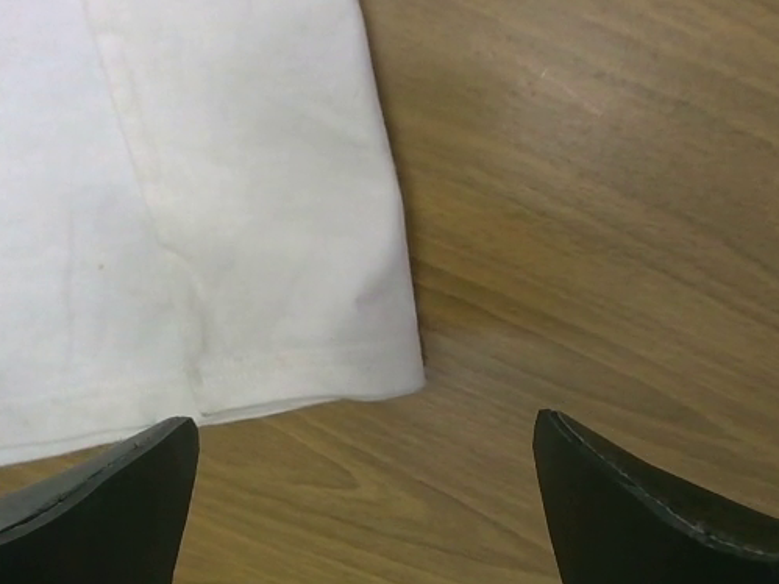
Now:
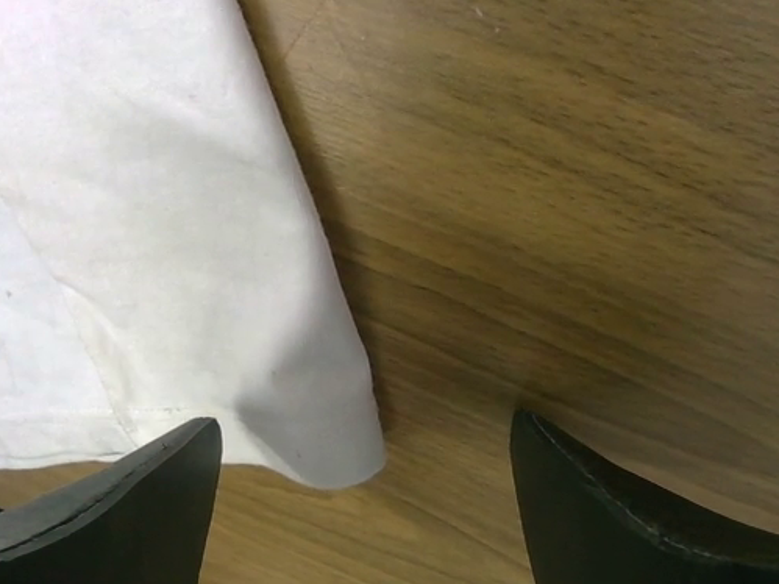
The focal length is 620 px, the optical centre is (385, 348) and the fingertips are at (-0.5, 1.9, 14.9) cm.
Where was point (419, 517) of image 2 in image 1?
[428, 495]
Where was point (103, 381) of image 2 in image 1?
[183, 336]
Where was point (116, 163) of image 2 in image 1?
[249, 149]
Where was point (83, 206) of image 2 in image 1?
[209, 183]
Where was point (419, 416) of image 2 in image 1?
[440, 398]
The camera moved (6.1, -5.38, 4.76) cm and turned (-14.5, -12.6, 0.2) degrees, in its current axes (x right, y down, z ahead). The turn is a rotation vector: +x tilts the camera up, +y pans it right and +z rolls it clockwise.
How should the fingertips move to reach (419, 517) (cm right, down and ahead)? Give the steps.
Match in image 1: (428, 495)
Lens distortion: small
Without the rotation = (428, 495) rotated by (14.5, 12.6, -0.2) degrees = (567, 337)
Shift in y = 337 - 517 = -180 px
Pixels from centre = 337 - 348 = -11 px
Depth = (focal length · move down - pixels from centre · move ahead) / shift = (620 · (-5.38) - (-11) · 4.76) / (-180) = (-3335.6 - (-52.36)) / (-180) = -3283.24 / (-180) = 18.2 cm
Right of the camera = (x - centre x) · depth / focal length = (419 - 385) · 18.2 / 620 = 1.0 cm
Down from the camera = (y - centre y) · depth / focal length = (517 - 348) · 18.2 / 620 = 5.0 cm
From the fingertips = (right, down, depth) - fingertips = (1.0, 5.0, 18.2) - (-0.5, 1.9, 14.9) = (1.5, 3.1, 3.3) cm
Would closing now pinch that exact spot? no
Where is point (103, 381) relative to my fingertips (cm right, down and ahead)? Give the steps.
Match in image 1: (183, 336)
Lens distortion: small
Without the rotation = (183, 336) rotated by (14.5, 12.6, -0.2) degrees = (322, 179)
Shift in x = 322 - 103 = 219 px
Pixels from centre = 322 - 385 = -63 px
Depth = (focal length · move right - pixels from centre · move ahead) / shift = (620 · 6.1 - (-63) · 4.76) / 219 = (3782 - (-299.88)) / 219 = 4081.88 / 219 = 18.6 cm
Right of the camera = (x - centre x) · depth / focal length = (103 - 385) · 18.6 / 620 = -8.5 cm
Down from the camera = (y - centre y) · depth / focal length = (381 - 348) · 18.6 / 620 = 1.0 cm
From the fingertips = (right, down, depth) - fingertips = (-8.5, 1.0, 18.6) - (-0.5, 1.9, 14.9) = (-8.0, -0.9, 3.7) cm
Would closing now pinch that exact spot? no
